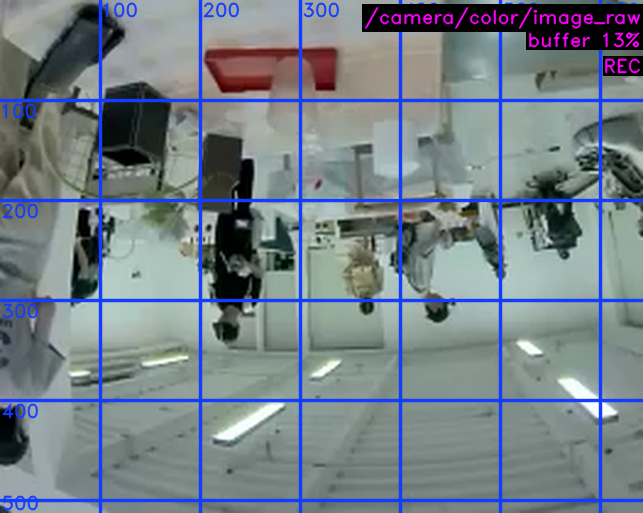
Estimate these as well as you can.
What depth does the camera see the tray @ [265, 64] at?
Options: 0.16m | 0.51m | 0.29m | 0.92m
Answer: 0.51m
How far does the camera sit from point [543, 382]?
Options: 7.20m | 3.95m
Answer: 3.95m
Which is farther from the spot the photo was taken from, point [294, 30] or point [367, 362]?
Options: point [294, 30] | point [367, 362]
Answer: point [367, 362]
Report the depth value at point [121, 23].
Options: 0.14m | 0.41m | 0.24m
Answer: 0.41m
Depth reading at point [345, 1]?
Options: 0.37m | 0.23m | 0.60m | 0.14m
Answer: 0.37m
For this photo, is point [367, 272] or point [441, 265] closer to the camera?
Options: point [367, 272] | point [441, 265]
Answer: point [367, 272]
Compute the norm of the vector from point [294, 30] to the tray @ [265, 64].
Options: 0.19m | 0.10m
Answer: 0.10m
